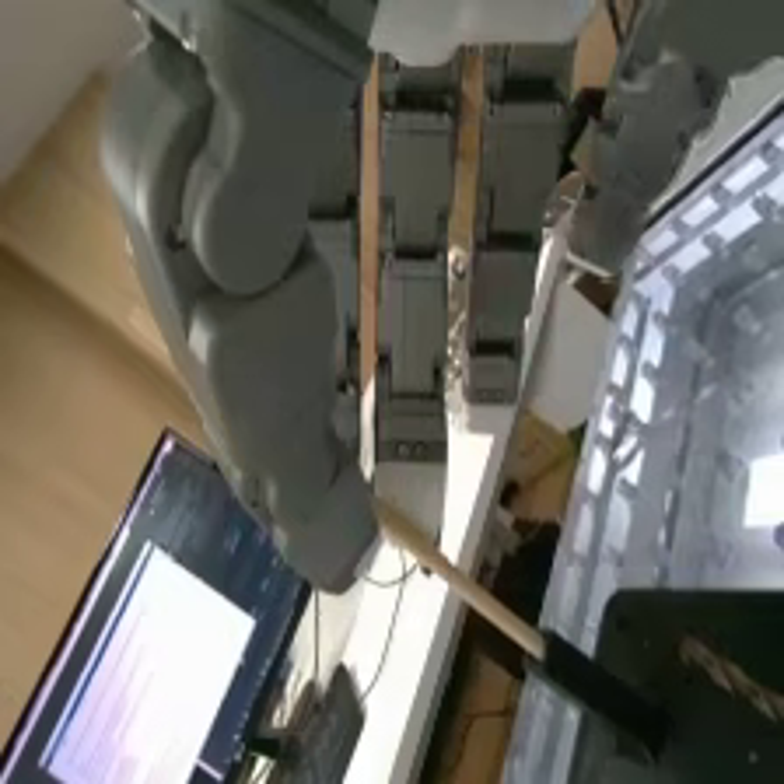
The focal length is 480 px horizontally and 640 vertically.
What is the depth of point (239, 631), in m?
0.779
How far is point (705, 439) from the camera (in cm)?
19.1
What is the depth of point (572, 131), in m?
2.095
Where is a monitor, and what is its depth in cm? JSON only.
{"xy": [159, 614], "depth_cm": 77.3}
